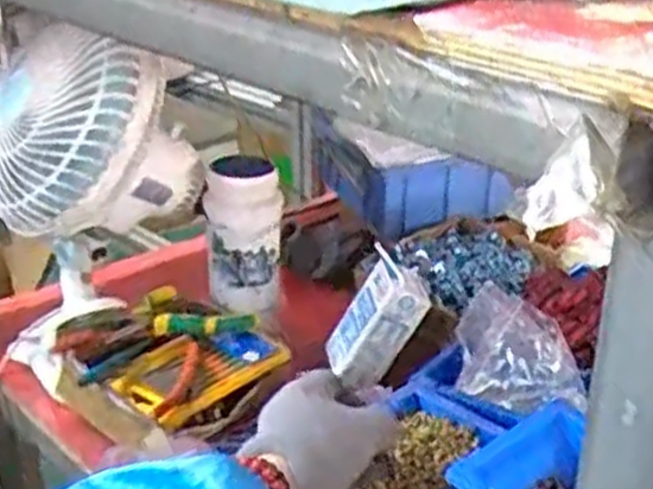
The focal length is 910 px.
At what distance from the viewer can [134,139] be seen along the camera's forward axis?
0.752 m

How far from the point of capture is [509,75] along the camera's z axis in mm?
333

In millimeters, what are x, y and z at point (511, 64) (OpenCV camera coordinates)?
(68, -66, 331)

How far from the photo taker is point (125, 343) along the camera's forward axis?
0.821 meters

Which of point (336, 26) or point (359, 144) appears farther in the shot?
point (359, 144)

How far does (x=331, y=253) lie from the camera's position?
1031mm

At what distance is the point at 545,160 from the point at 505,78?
0.037 meters

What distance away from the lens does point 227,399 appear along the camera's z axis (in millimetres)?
783

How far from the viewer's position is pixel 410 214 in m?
1.007

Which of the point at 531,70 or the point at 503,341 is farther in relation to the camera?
the point at 503,341

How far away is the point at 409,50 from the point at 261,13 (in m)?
0.098

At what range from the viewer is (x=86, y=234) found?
872mm

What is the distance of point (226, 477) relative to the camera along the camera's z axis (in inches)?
17.91

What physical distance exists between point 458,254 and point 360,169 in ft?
0.463

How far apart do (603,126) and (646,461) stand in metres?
0.129

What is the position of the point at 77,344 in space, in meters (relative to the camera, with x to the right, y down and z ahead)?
(-0.217, 0.088, 0.814)

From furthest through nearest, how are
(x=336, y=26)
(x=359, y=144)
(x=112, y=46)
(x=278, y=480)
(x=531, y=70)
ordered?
(x=359, y=144), (x=112, y=46), (x=278, y=480), (x=336, y=26), (x=531, y=70)

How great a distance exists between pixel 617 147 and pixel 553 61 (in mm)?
41

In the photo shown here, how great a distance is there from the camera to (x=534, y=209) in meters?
0.314

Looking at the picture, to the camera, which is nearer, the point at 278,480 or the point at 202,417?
the point at 278,480

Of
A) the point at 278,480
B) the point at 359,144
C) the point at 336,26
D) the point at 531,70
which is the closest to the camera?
the point at 531,70

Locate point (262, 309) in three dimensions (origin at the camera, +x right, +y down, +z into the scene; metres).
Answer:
(-0.064, 0.066, 0.934)

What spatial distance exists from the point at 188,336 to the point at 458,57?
54.9cm
